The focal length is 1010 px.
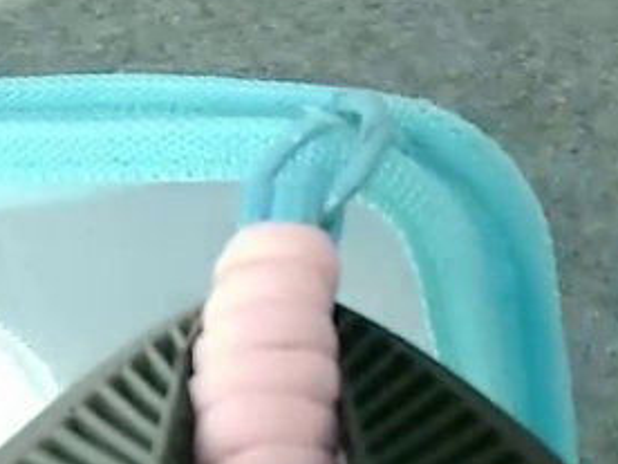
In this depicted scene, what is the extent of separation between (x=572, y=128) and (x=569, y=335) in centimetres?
7.2

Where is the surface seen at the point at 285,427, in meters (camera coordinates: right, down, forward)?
(-0.002, 0.020, 0.106)

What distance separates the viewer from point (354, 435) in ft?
0.338

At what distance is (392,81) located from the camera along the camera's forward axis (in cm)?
35.7

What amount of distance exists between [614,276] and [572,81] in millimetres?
72

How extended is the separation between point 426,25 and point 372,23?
2.0 cm

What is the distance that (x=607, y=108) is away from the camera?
0.340 metres

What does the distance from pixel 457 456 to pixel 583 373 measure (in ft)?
0.736

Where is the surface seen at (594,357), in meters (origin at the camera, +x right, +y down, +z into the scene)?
(0.087, 0.038, 0.310)

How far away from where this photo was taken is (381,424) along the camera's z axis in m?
0.104

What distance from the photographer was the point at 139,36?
387 mm

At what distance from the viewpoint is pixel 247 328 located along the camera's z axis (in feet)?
0.375

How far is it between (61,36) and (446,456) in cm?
33.1

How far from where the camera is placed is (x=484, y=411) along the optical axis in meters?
0.104

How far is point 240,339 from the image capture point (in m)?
0.113

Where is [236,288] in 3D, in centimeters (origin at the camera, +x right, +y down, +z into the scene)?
(-0.8, 0.6, 11.9)

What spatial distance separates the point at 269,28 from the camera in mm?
376
